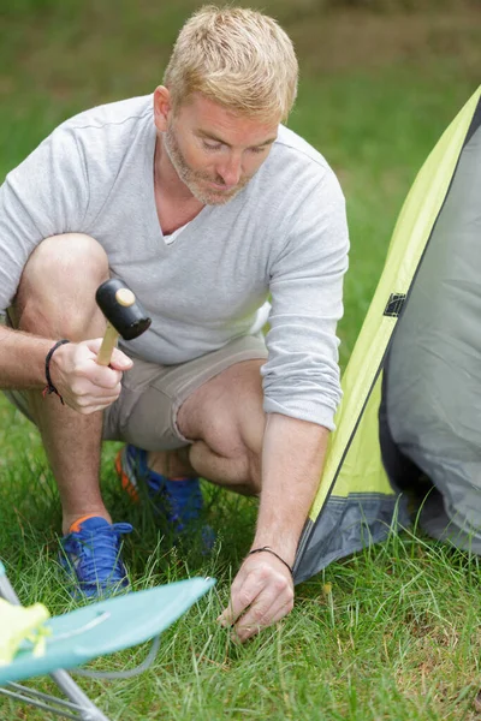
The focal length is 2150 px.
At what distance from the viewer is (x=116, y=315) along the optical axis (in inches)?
130

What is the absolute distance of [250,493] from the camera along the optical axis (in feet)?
15.7

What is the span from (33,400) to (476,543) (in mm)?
981

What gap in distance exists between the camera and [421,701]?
361 cm

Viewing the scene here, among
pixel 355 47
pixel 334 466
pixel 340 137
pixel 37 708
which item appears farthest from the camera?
pixel 355 47

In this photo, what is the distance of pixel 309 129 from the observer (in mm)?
10958

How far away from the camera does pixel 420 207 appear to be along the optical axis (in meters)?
4.48

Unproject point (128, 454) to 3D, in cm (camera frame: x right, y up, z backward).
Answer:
(-27, -23, -522)

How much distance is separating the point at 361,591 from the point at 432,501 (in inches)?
27.3

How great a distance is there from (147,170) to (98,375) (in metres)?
0.83

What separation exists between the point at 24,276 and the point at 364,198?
16.4 ft

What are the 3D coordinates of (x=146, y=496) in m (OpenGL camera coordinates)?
(-0.22, -0.32, -4.97)

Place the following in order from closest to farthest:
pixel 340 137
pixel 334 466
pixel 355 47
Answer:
pixel 334 466 < pixel 340 137 < pixel 355 47

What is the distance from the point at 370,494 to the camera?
15.5ft

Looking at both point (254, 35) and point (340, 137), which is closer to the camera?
point (254, 35)

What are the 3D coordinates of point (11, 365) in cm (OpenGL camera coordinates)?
(-43, -1, -408)

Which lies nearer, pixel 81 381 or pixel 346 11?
pixel 81 381

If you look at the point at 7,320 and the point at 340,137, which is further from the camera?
the point at 340,137

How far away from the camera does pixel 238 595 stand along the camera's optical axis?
381cm

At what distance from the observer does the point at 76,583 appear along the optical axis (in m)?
4.15

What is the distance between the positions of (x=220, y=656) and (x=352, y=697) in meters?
0.45

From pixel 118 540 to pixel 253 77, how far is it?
47.4 inches

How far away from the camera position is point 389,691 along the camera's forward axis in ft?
11.9
